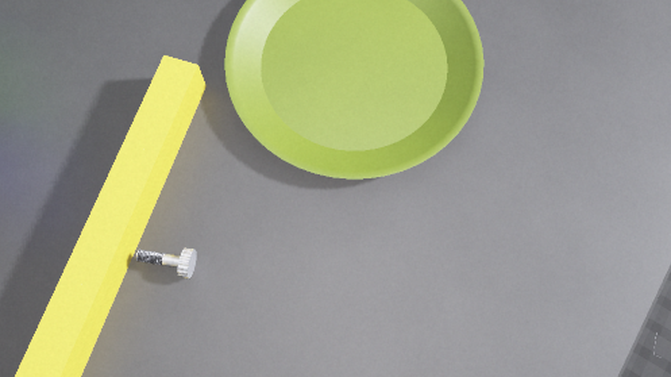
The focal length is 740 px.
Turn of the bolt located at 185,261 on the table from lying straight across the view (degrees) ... 10
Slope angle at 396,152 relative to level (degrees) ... 27
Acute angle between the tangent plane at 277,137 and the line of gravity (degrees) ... 62
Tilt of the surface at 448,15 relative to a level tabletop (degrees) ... 28
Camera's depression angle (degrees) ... 72
